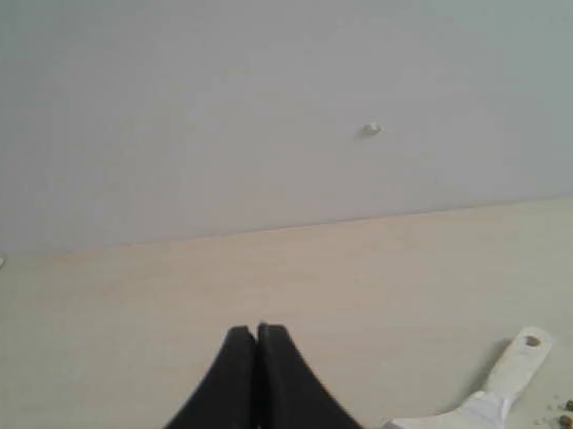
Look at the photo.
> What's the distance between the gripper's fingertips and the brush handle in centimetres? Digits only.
35.7
